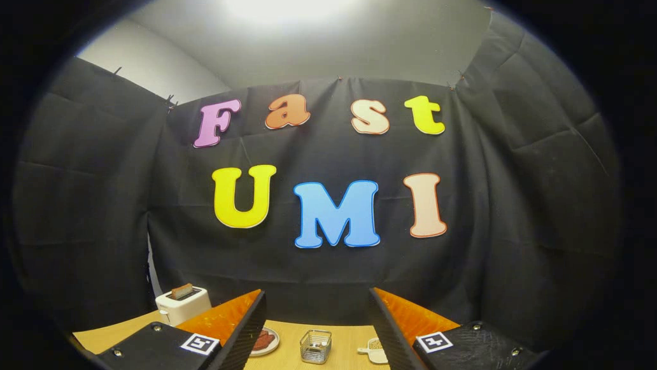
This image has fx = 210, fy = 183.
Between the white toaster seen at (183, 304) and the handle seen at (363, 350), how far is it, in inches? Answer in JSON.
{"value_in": 23.4}
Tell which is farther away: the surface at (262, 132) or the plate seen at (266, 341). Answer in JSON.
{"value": "surface at (262, 132)"}
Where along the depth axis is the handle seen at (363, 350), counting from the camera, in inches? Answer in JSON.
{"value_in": 16.2}
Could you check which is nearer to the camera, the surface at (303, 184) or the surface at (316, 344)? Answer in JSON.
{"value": "surface at (316, 344)"}
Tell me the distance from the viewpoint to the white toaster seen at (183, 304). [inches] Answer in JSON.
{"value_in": 17.2}
